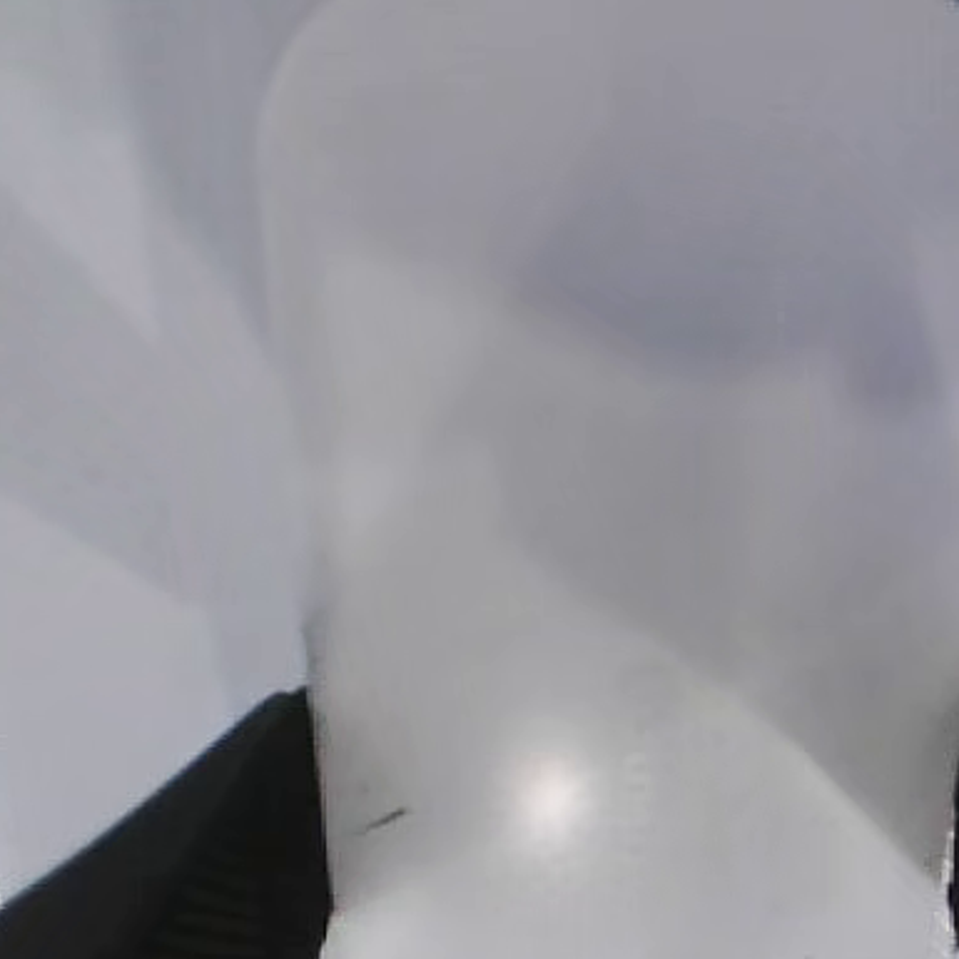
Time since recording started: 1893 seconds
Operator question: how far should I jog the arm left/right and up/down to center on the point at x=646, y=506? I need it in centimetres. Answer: right by 0.1 cm and up by 3.1 cm
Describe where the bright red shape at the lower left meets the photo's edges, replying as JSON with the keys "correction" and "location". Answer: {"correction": "The shape at the lower left is black, not bright red.", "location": "It meets the left and bottom edges, at the lower-left corner."}
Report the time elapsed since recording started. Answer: 1893 seconds
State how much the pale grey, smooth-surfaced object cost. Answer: I can't tell its cost from the photo.
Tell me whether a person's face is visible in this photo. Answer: No, none is visible.
